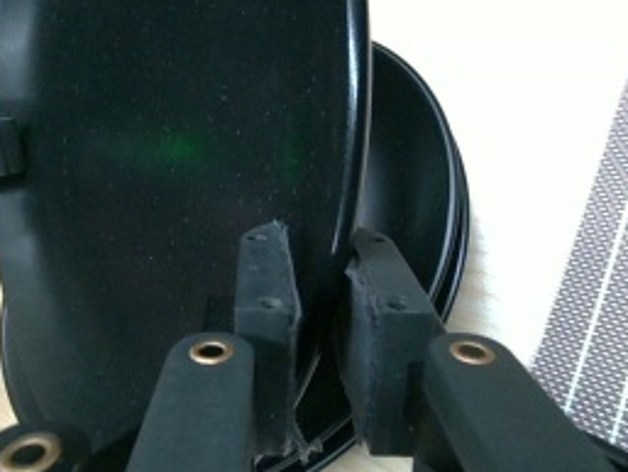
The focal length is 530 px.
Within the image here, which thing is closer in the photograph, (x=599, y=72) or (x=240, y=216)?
(x=240, y=216)

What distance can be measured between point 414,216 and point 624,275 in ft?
0.227

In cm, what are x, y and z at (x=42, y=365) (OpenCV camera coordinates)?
(-11.0, 5.3, 20.5)

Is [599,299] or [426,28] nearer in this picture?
[599,299]

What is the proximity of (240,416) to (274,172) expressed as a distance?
0.085 metres

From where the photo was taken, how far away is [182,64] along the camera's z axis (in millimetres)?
170

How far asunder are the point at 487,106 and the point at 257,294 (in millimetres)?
186

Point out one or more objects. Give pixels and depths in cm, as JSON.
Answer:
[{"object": "plate", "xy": [177, 123], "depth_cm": 17.2}]

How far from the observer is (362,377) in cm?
8.2

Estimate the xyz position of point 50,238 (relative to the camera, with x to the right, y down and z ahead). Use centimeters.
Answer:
(-11.2, 0.1, 21.5)

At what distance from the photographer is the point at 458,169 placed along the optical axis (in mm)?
183

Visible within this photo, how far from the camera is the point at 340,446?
168mm

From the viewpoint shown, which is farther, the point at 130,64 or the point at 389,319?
the point at 130,64

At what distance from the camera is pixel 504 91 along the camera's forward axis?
23.5 centimetres

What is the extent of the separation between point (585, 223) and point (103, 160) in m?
0.176

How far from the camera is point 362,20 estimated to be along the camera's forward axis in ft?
0.299

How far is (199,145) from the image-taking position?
0.166m

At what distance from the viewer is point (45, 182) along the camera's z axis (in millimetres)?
216
